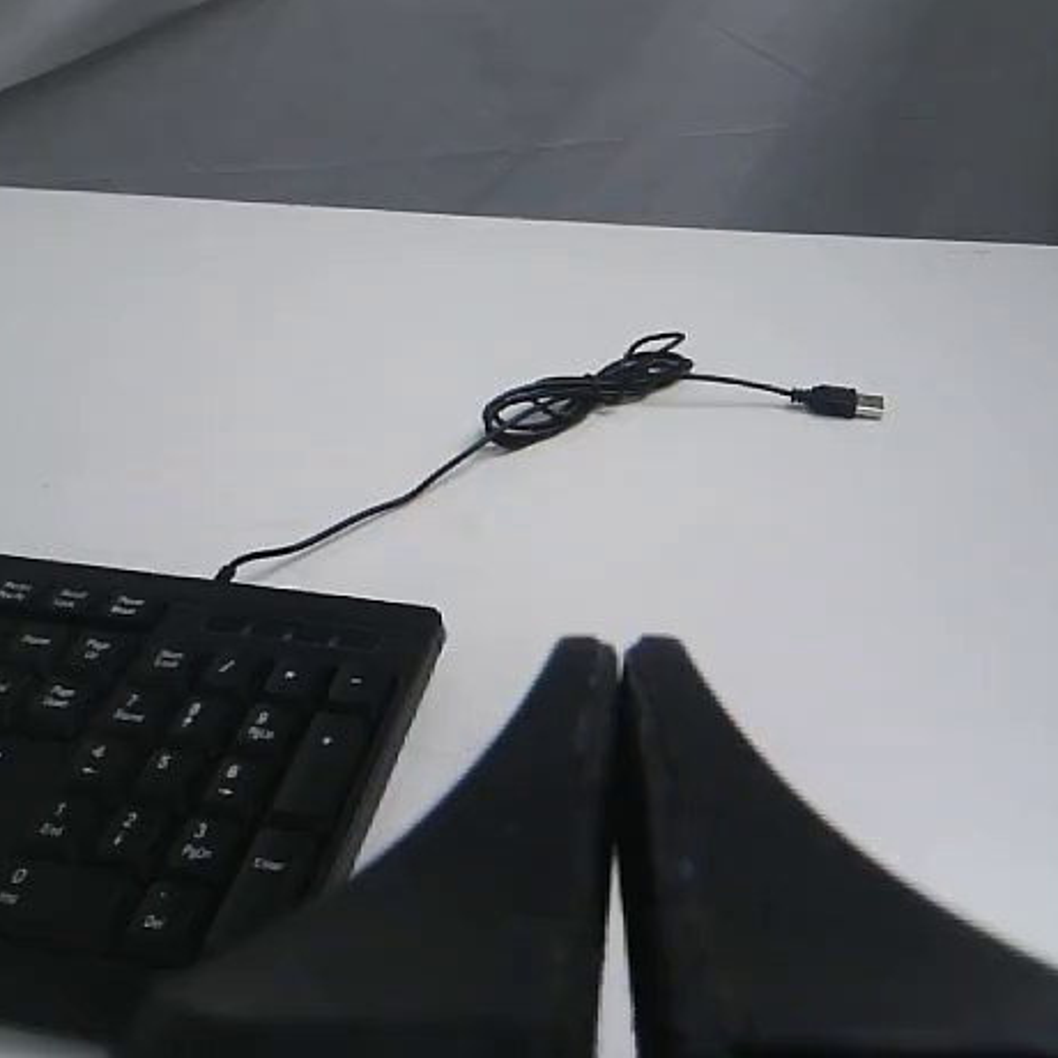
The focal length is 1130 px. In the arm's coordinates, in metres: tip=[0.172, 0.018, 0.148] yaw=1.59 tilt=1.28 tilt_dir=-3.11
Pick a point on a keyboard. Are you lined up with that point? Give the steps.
Keyboard: at (97, 769)
Going straight down, the gripper lands: below the image
Error right in the image ~ -0.124 m
Error up in the image ~ 0.103 m
Image right, in the arm's axes = (cos(yaw), sin(yaw)) = (cos(1.59), sin(1.59)) = (-0.019, 1.000)
Image up, in the arm's axes = (-sin(yaw), cos(yaw)) = (-1.000, -0.019)
Move = error right * image right + error up * image up = -0.124 * (-0.019, 1.000) + 0.103 * (-1.000, -0.019) = (-0.101, -0.126) m
Target = tip + move = (0.172, 0.018) + (-0.101, -0.126) = (0.071, -0.108) m
Distance to move = sqrt((-0.101)**2 + (-0.126)**2) = 0.161 m
Lined up (within 0.02 m)? 0.161 >= 0.02, so no
